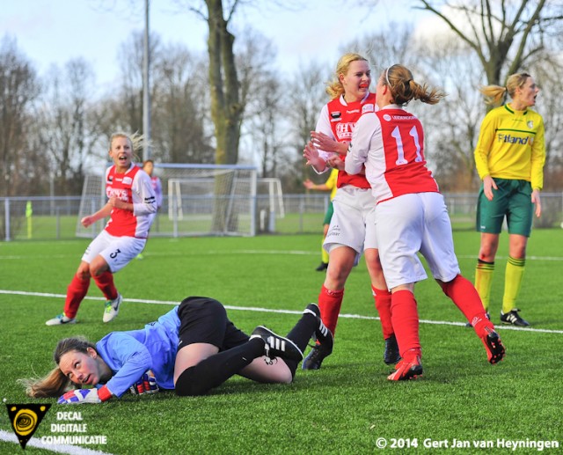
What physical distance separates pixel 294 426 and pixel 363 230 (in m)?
1.97

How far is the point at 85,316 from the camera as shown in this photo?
25.7 ft

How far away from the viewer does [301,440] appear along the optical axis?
3.27m

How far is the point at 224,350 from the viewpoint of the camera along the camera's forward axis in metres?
4.49

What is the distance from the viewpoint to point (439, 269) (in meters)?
4.61

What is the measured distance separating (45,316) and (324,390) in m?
4.43

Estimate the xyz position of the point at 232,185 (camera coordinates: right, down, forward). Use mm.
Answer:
(-1890, -1634, 27828)

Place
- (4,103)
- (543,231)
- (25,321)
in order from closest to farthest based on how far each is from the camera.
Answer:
1. (25,321)
2. (543,231)
3. (4,103)

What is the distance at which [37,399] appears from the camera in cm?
414

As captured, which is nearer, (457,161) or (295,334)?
(295,334)

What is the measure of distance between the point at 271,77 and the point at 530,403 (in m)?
51.1

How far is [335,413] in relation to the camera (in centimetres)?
372

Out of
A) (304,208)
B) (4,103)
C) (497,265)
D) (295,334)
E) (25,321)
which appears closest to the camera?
(295,334)

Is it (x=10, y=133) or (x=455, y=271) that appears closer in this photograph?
(x=455, y=271)

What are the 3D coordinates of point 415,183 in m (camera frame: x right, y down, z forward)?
(0.84, -0.28, 4.52)

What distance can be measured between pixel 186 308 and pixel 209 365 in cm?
50

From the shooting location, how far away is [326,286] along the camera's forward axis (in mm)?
5195

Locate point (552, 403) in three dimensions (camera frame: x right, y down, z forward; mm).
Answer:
(1445, 940, 3840)

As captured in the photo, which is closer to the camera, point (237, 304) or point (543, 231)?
point (237, 304)

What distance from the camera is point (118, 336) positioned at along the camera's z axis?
4.23 meters

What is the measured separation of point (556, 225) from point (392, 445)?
104 ft

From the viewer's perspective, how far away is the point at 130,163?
7891mm

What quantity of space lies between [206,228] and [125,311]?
1956 centimetres
